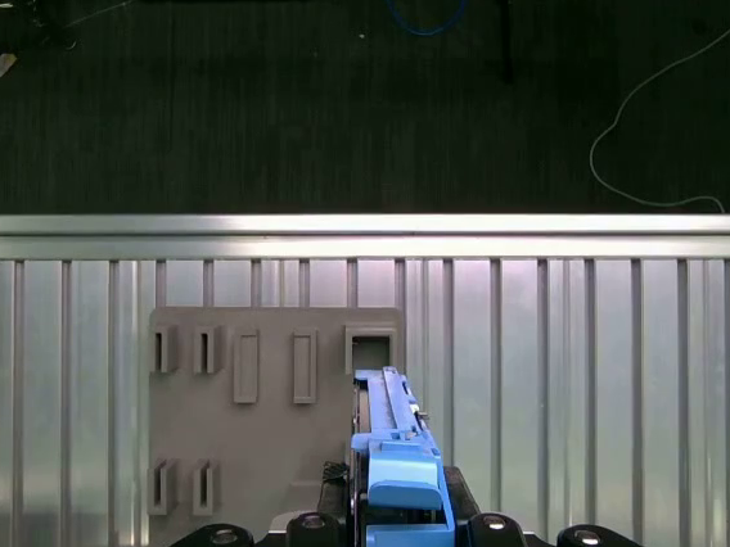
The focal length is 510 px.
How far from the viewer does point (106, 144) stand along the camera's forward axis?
1245 millimetres

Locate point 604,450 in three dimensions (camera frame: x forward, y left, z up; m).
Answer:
(0.428, -0.202, -0.149)

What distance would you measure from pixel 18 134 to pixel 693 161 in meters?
1.692

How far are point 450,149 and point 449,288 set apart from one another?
0.899 meters

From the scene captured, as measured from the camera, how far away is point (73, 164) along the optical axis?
1.244m

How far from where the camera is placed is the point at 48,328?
0.417m

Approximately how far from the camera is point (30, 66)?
4.064ft

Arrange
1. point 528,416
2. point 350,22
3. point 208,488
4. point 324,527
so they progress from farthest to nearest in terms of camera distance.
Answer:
point 350,22 → point 528,416 → point 208,488 → point 324,527

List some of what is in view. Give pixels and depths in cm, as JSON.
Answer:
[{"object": "grey fixture plate", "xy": [278, 432], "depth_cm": 41.0}]

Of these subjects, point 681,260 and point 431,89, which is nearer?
point 681,260

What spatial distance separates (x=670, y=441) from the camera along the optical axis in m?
0.429

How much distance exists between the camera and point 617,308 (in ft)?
1.406

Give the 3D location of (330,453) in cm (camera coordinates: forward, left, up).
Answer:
(41.2, 2.8, -14.6)

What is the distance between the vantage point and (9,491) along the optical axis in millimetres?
416

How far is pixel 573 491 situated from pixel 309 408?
9.20 inches

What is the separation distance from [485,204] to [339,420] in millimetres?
950

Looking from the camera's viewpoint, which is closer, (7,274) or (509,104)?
(7,274)

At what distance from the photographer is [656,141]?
1.270 metres
